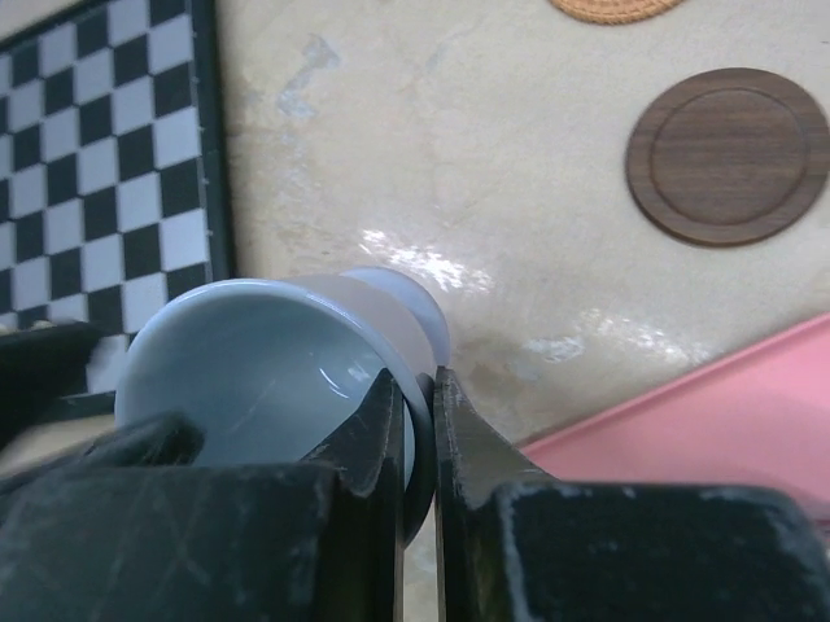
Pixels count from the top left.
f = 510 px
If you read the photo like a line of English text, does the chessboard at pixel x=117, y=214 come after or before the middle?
before
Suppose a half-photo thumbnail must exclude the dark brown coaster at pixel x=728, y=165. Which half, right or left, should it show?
left
